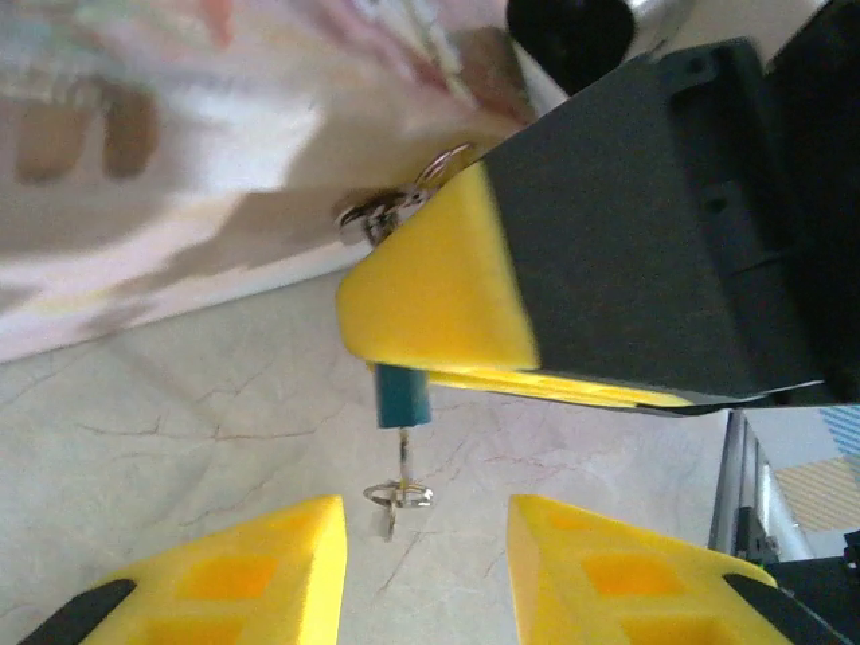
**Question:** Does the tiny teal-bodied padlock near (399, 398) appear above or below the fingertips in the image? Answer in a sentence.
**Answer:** In the image, the tiny teal-bodied padlock near (399, 398) is above the fingertips.

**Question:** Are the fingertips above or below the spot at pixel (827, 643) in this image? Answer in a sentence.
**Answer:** The fingertips appear above the spot at pixel (827, 643) in the image.

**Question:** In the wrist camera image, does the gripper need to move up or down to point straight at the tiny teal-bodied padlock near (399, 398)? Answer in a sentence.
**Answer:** In the wrist camera frame, the gripper points at the tiny teal-bodied padlock near (399, 398) by going up.

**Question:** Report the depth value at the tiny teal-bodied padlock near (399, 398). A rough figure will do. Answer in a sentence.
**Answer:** In this image, the depth of the tiny teal-bodied padlock near (399, 398) is roughly 10 cm.

